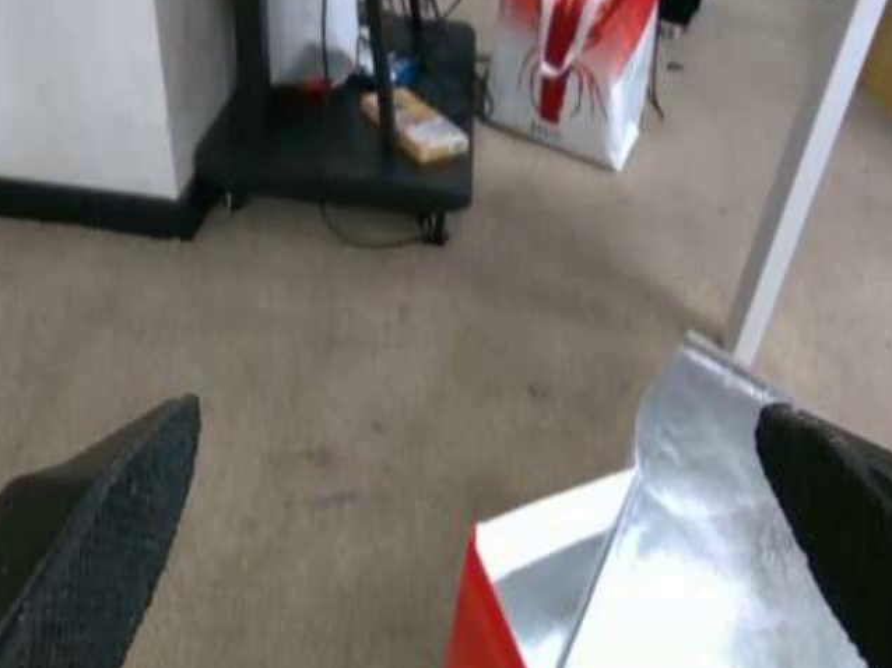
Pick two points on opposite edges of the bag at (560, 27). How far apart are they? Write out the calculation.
Physical span ≈ 27.8 cm
Edge pixels: (499, 16), (653, 45)
Span in pixels = √((653 − 499)² + (45 − 16)²) = 157 px
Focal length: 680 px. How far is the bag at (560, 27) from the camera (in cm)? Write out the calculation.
Distance = focal length × physical span ÷ span in pixels = 680 × 27.8 ÷ 157 = 120.4 cm
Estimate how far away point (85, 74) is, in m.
0.875
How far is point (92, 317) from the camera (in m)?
0.847
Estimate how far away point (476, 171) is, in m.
1.210
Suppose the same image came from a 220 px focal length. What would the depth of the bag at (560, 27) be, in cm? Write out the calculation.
Distance = focal length × physical span ÷ span in pixels = 220 × 27.8 ÷ 157 = 39.0 cm
